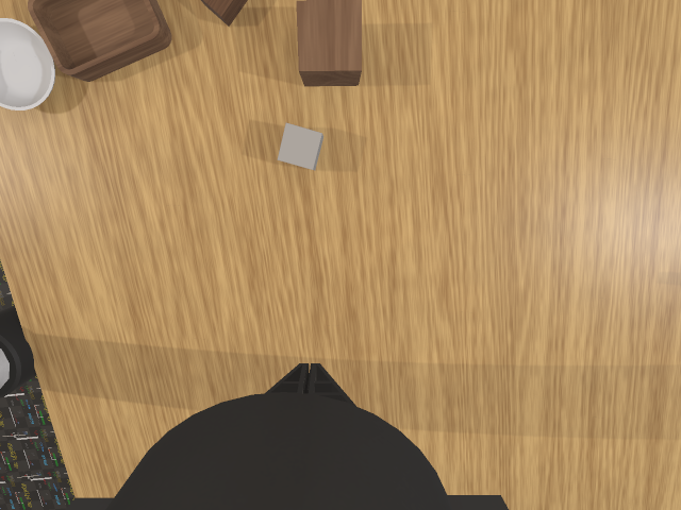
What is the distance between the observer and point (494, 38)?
349mm

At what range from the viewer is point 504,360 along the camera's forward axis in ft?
1.382

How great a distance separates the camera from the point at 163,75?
0.354 meters

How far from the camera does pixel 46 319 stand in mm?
407

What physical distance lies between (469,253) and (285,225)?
0.201 m

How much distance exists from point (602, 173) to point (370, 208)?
0.795 feet

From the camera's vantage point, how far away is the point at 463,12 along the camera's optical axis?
344mm

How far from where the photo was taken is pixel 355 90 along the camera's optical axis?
0.358 m

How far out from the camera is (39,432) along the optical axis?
1124 millimetres

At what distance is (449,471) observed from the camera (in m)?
0.453

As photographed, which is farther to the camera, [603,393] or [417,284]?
[603,393]

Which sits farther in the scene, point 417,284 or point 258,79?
point 417,284

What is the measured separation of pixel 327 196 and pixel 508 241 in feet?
0.657

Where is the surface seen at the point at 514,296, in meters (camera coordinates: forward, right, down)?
(0.405, 0.194, 0.047)

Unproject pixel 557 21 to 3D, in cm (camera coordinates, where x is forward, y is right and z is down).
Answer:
(34.6, 20.6, -22.2)

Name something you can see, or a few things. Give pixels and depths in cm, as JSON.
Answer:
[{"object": "block", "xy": [300, 147], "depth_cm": 33.6}, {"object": "tray", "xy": [99, 33], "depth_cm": 34.3}, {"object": "bowl", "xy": [23, 67], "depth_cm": 34.8}]

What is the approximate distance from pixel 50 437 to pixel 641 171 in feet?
5.144

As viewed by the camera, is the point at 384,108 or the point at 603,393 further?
the point at 603,393
